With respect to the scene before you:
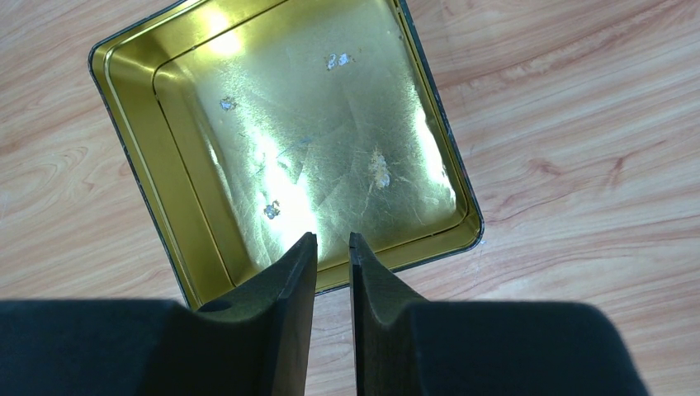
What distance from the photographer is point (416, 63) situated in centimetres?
21.2

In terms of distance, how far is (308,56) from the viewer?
0.224 meters

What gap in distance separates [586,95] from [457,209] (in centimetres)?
9.7

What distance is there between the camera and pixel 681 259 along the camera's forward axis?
0.204m

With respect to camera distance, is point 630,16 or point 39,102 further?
point 39,102

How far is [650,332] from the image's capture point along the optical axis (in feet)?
0.693

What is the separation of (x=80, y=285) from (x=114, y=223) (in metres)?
0.063

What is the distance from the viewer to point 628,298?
0.211m

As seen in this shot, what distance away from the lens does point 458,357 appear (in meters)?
0.030

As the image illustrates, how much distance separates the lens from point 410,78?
0.216 metres

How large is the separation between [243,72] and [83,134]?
0.136m

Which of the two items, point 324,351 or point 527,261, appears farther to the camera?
point 324,351

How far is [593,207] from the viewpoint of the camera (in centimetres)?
20.8

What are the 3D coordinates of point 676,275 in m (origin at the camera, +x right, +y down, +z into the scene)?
(0.192, 0.047, 0.205)

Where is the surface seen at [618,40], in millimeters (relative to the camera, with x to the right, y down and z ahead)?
(151, -87, 196)

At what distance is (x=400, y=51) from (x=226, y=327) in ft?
0.681

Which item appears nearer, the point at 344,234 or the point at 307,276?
the point at 307,276

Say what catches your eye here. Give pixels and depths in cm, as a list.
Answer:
- gold tin (140, 148): 20.4 cm
